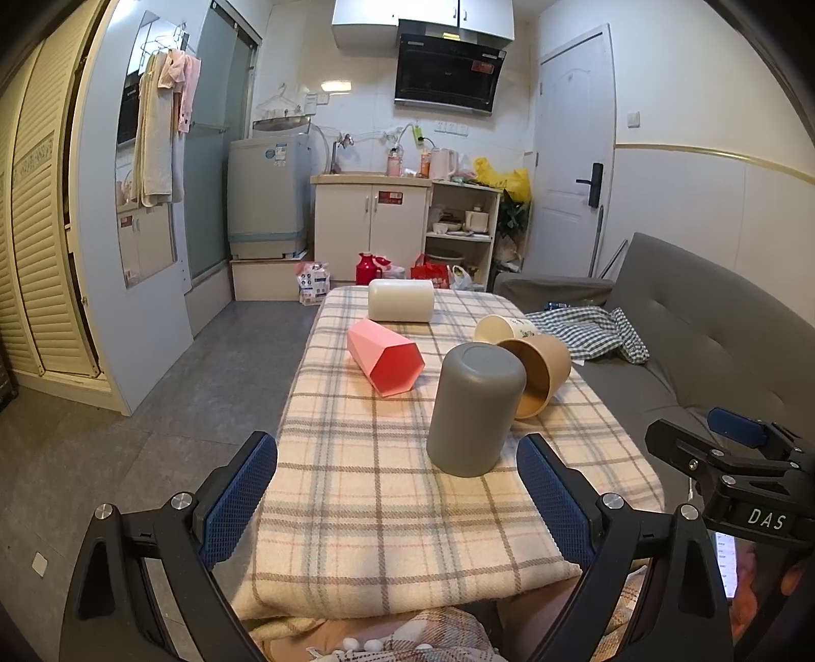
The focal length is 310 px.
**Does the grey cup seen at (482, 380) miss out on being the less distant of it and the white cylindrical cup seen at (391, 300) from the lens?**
no

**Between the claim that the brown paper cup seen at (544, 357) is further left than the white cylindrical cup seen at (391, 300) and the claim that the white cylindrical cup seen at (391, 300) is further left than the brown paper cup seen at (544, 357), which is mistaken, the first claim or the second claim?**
the first claim

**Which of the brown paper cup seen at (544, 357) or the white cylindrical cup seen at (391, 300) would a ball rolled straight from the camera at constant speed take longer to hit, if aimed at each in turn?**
the white cylindrical cup

